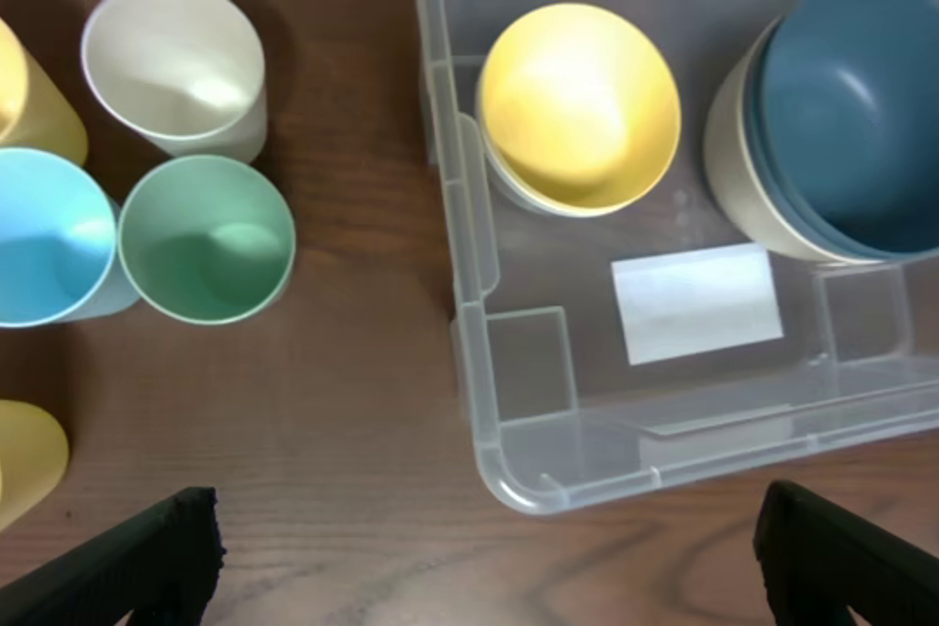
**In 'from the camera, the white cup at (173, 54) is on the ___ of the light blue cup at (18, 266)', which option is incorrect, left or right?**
Left

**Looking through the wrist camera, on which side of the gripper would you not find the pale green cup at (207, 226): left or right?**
Right

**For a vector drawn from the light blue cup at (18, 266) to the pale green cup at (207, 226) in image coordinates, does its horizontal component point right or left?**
Right

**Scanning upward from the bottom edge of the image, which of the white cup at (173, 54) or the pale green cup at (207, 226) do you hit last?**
The white cup

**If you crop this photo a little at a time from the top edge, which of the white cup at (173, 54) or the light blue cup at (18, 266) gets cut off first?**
The white cup

